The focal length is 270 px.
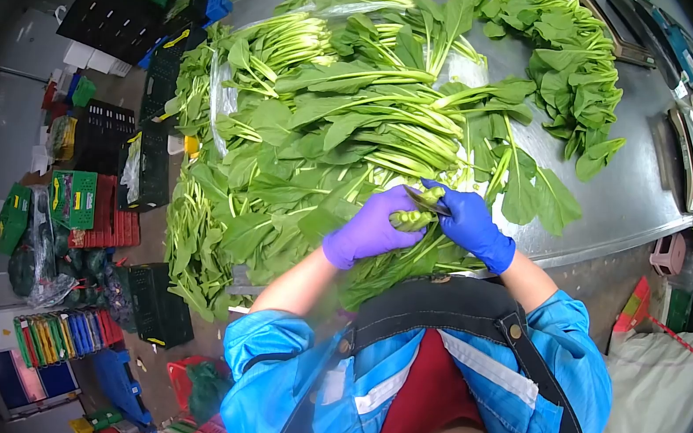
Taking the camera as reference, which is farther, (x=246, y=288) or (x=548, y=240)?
(x=246, y=288)

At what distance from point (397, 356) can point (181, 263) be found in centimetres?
76.9

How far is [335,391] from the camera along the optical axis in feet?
0.636

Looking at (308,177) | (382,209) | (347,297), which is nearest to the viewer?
(382,209)

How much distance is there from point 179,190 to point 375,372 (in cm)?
97.0

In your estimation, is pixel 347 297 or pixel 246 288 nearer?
pixel 347 297

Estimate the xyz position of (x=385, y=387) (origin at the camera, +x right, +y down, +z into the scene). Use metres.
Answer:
(0.034, 0.135, 0.183)

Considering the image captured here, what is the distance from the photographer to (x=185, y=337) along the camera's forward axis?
1537 millimetres

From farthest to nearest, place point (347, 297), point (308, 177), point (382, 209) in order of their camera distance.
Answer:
point (308, 177)
point (347, 297)
point (382, 209)

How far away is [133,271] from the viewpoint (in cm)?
154.5

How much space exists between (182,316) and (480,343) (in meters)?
1.902

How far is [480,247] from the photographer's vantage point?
0.336 metres

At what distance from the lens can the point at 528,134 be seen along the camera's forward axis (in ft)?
1.604

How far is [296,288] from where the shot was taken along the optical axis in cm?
34.9

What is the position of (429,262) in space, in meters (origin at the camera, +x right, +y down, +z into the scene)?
(0.160, 0.087, 0.501)

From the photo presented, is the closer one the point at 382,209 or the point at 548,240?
the point at 382,209

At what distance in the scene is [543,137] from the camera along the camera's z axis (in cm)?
47.8

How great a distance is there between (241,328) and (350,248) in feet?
0.565

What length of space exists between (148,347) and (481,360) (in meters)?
2.685

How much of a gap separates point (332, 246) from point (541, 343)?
0.892ft

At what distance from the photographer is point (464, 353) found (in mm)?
195

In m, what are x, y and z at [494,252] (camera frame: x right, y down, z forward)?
(0.203, 0.046, 0.330)

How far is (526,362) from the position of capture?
7.24 inches
